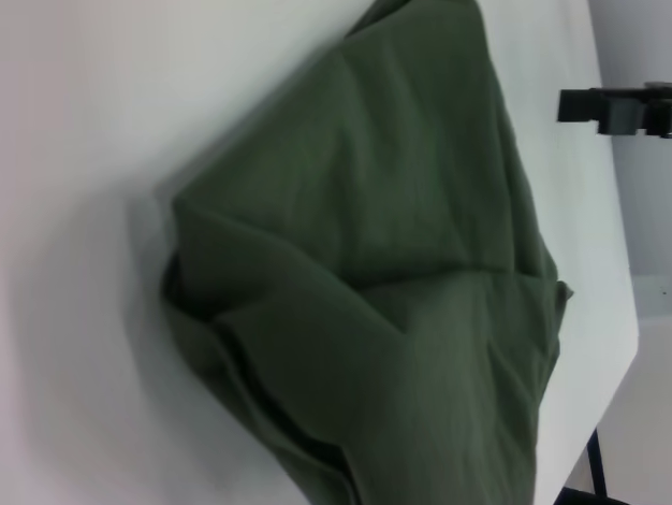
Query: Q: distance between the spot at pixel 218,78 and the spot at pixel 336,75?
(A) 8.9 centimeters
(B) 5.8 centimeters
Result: (B)
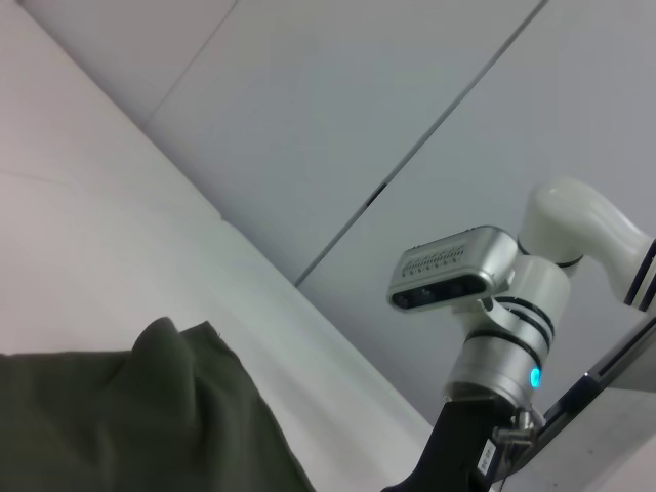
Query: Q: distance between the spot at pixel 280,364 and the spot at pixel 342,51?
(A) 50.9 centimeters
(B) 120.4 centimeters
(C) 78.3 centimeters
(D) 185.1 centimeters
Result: (A)
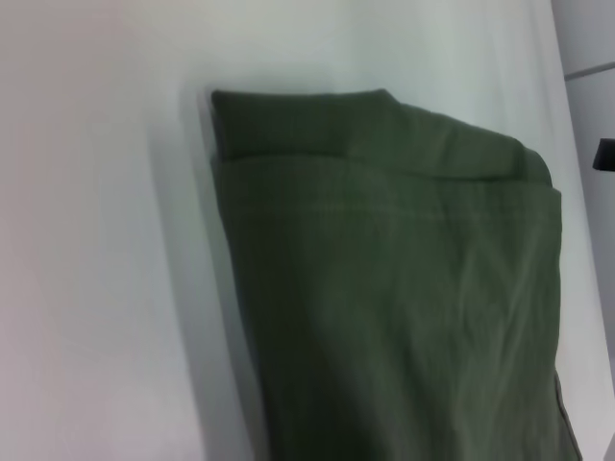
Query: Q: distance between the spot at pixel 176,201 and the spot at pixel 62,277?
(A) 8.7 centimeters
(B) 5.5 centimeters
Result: (B)
